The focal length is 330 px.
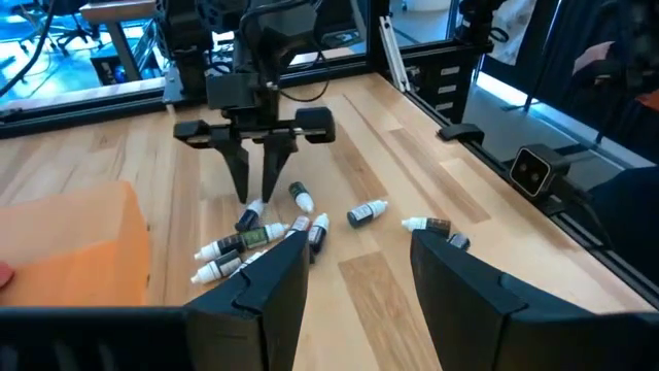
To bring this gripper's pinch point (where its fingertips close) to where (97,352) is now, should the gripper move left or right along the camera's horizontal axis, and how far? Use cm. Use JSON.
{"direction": "left", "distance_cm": 3.5}

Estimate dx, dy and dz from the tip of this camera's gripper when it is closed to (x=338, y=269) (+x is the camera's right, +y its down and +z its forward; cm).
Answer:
(-0.4, 5.8, 21.1)

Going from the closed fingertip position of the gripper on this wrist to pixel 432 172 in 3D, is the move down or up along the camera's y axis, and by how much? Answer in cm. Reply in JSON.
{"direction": "up", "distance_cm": 4.0}

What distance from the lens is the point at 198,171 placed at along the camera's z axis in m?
0.46

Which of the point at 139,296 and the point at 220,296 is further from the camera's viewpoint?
the point at 139,296

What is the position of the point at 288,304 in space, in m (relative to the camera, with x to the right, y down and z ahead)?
(-0.010, 0.027, 0.078)

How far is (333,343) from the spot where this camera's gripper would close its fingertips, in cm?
18.8

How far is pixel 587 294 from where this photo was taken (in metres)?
0.29

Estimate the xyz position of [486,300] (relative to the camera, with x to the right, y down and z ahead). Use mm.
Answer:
(29, 21, 63)

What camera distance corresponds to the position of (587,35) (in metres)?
2.00

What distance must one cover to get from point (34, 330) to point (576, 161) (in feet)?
8.05

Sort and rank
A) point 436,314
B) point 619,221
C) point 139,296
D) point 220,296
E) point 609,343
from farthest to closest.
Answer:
point 619,221 > point 139,296 > point 436,314 > point 220,296 > point 609,343

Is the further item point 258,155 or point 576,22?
point 576,22

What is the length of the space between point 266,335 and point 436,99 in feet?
2.64

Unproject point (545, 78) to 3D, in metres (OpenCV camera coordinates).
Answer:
(1.513, -0.779, 2.341)

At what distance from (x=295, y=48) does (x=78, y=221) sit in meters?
0.29

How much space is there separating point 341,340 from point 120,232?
20.8cm

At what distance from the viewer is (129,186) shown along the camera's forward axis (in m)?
0.34

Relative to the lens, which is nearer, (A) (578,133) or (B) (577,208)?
(B) (577,208)

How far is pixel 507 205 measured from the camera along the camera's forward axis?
1.228 ft

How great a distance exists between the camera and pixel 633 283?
0.949ft

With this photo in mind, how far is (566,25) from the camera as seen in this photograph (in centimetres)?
211.1

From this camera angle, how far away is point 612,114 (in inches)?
78.41

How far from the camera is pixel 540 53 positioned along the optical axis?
233.2 centimetres

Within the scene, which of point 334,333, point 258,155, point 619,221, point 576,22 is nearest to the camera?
point 334,333

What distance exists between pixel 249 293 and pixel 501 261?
313 millimetres

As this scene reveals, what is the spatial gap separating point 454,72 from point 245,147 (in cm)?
52.7
